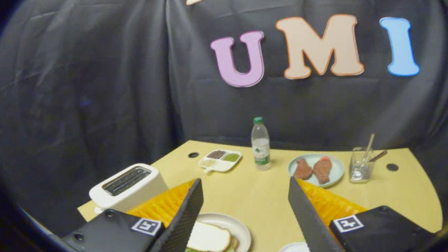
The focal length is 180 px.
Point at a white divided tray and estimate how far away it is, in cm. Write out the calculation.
Position in the image: (214, 162)
Opposite edges: (198, 162), (241, 158)
Apparent size = sqrt((241 - 198)**2 + (162 - 158)**2) = 43 px
Actual size ~ 18.2 cm
Depth = focal length * actual size / apparent size = 180 * 18.2 / 43 = 76.2 cm
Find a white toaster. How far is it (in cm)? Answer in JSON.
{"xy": [125, 189], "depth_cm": 30.9}
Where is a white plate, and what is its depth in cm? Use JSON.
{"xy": [225, 222], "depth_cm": 37.1}
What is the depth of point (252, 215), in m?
0.418
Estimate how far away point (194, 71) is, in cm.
96.9
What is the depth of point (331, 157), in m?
0.614
